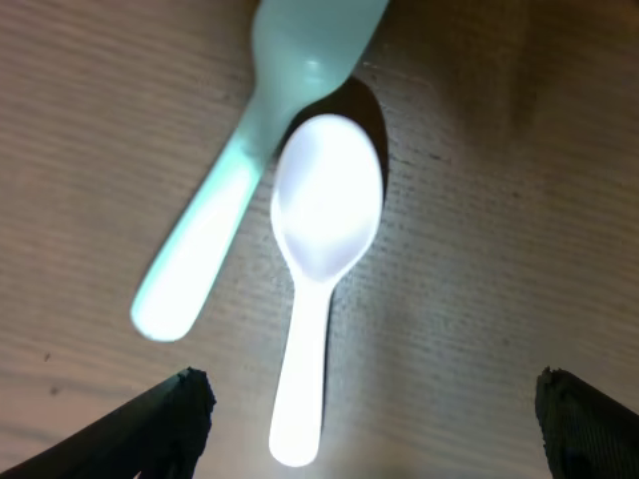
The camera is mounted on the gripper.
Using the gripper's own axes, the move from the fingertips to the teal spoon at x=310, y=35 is 13 millimetres left, 71 millimetres up and 41 millimetres forward.
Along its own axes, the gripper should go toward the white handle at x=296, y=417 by 30 millimetres left and 72 millimetres down.
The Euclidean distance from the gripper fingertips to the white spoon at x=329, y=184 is 57 millimetres.
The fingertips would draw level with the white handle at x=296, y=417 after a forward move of 57 millimetres.
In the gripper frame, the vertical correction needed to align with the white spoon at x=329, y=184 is 33 millimetres up.
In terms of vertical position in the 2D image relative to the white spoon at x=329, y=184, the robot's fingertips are further down.
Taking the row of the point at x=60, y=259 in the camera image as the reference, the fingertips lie below it.
